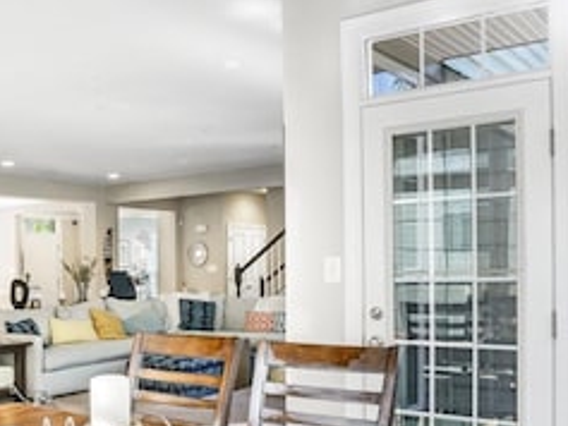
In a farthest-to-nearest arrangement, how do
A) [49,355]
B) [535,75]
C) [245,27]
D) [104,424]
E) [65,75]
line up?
[49,355], [65,75], [245,27], [535,75], [104,424]

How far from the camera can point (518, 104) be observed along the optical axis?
3.32 metres

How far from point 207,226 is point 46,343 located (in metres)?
5.97

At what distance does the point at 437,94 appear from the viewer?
3.50 meters

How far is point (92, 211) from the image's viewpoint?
38.4 ft

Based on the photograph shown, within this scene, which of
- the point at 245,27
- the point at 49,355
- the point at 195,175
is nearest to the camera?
the point at 245,27

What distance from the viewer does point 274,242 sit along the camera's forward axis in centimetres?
1142

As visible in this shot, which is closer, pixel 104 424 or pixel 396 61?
pixel 104 424

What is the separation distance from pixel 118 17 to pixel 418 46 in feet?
5.45

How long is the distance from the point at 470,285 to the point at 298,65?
1.34 m

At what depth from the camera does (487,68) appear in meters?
3.42

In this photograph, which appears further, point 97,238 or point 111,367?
point 97,238

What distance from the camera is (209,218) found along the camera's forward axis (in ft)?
43.1

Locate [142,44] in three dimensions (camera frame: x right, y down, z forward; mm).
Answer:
(-904, -1051, 4697)

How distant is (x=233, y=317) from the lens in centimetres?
922

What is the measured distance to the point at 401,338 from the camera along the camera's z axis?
138 inches

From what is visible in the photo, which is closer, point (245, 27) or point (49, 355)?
point (245, 27)

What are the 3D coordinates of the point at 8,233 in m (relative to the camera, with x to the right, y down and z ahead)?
(-4.80, 0.34, 12.39)

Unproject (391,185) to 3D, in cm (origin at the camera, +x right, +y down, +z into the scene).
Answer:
(46, -11, 358)

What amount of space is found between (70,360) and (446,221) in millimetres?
4977

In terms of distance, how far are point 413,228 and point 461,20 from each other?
91cm

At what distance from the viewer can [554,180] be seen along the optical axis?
3206mm

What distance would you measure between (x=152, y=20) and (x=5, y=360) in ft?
12.6
